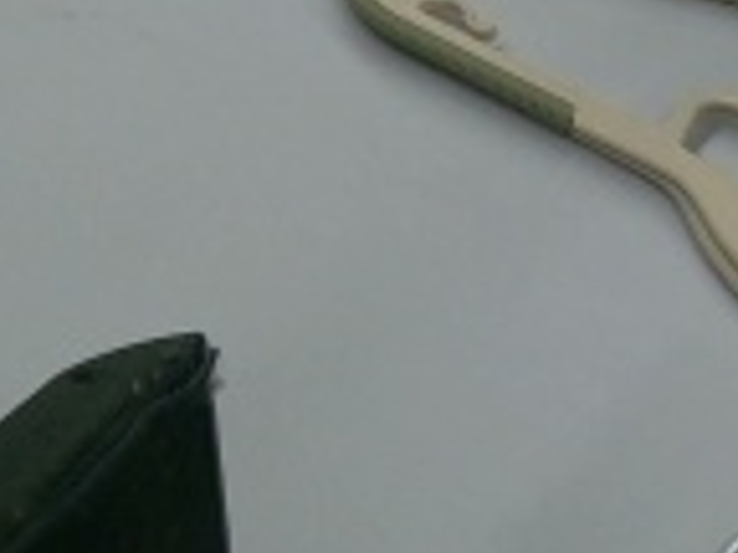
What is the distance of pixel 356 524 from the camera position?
236mm

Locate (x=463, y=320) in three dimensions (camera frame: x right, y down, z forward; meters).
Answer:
(0.023, 0.010, 0.266)

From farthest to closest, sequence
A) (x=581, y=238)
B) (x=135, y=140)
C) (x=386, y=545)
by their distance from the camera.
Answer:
(x=135, y=140) → (x=581, y=238) → (x=386, y=545)

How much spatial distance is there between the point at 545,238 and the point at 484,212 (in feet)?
0.060

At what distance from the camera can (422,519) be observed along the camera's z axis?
0.765ft

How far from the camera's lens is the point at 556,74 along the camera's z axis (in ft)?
1.040

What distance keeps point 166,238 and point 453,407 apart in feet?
0.310

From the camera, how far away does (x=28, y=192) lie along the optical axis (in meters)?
0.321

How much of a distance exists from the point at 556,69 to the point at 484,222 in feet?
0.204

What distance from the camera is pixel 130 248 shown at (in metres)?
0.300

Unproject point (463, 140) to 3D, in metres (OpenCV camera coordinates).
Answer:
(0.027, -0.037, 0.305)

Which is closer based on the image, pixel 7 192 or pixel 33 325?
pixel 33 325

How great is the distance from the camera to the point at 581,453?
0.236m

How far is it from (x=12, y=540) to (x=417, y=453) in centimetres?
17.6

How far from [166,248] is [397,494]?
98 millimetres

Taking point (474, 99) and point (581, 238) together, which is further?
point (474, 99)

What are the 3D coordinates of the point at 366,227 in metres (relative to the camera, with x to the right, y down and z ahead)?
(0.001, -0.012, 0.290)

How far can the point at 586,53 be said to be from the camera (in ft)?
1.050

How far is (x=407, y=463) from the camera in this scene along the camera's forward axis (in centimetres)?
24.3

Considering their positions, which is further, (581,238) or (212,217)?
(212,217)

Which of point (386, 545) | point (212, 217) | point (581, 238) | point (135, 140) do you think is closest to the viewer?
point (386, 545)

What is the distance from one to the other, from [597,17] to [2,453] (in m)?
0.280

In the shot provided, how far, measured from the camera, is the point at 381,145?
1.014 ft
